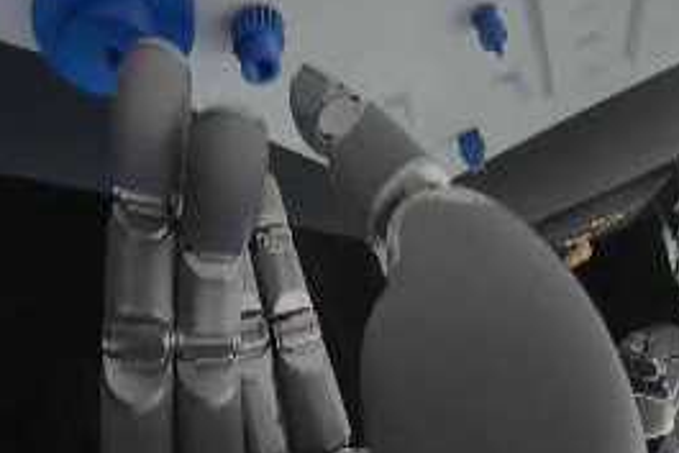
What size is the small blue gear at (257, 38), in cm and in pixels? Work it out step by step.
Physical span ≈ 2.5 cm
Edges: (257, 6), (257, 83)
Span in pixels = 83 - 6 = 77 px
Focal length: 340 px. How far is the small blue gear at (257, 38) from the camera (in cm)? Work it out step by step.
Distance = focal length × physical span / span in pixels = 340 × 2.5 / 77 = 11.0 cm
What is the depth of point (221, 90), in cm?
15.5
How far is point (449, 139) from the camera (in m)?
0.257
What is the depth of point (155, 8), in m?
0.094
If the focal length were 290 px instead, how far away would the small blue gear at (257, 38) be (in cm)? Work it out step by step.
Distance = focal length × physical span / span in pixels = 290 × 2.5 / 77 = 9.4 cm
